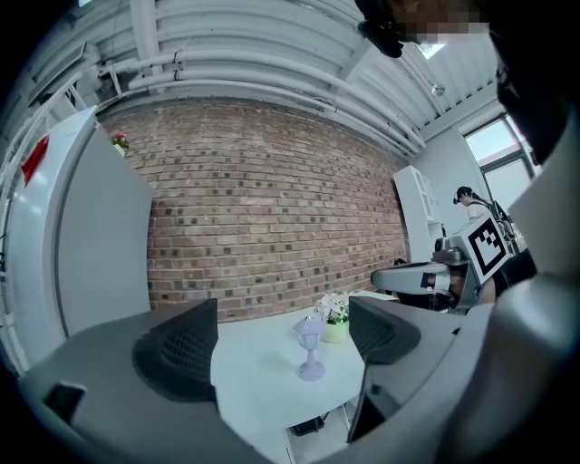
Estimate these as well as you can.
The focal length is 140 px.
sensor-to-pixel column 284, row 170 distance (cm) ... 99
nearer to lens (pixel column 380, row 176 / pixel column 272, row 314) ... pixel column 272, row 314
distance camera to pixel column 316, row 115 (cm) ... 134
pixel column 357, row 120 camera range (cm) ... 137
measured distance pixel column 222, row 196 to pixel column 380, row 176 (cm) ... 175
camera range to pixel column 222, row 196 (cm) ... 80
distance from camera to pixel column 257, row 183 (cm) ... 90
